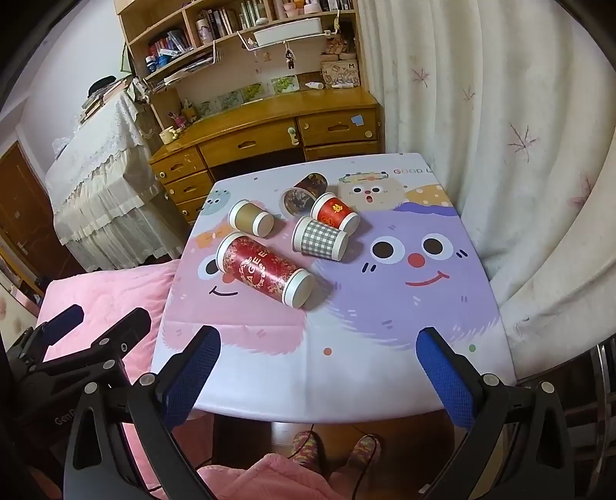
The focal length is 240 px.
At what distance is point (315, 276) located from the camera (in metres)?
0.449

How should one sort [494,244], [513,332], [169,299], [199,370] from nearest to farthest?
[199,370], [513,332], [494,244], [169,299]

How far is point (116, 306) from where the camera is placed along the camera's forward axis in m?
0.669

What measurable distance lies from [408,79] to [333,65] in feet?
2.604

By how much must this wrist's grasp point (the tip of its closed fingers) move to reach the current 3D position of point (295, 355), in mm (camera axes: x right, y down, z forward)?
(-37, 113, 235)

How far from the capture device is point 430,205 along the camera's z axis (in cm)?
51.0

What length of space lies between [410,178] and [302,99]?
862 millimetres

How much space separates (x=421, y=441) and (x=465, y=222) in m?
0.879

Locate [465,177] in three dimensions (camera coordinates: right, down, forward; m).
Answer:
(0.384, -0.226, 0.502)

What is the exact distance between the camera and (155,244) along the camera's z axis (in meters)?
1.431

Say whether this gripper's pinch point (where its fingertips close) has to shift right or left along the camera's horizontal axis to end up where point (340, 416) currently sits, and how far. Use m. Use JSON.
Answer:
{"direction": "right", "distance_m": 0.033}

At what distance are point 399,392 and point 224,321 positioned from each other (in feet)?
1.103

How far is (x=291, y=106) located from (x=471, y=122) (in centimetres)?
87.8

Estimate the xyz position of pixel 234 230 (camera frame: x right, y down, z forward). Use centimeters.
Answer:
(-21.3, -8.4, 57.3)

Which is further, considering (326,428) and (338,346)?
(326,428)

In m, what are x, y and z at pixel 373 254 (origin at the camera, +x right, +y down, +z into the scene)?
(0.109, -0.018, 0.456)

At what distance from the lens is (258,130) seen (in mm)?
950

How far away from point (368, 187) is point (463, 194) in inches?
10.17

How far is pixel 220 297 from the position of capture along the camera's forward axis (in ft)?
1.503

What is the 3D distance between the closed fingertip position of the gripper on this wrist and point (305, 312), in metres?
0.284

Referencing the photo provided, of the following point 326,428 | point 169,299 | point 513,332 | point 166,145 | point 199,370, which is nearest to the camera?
point 199,370

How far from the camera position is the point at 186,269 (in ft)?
1.731

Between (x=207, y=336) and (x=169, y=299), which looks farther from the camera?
(x=169, y=299)

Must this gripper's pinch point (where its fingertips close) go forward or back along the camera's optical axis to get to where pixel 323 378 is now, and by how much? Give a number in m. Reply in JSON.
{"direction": "forward", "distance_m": 0.207}

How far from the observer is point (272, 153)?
1075 millimetres

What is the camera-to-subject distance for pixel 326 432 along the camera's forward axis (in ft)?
2.685

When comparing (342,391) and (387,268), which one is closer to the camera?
(342,391)
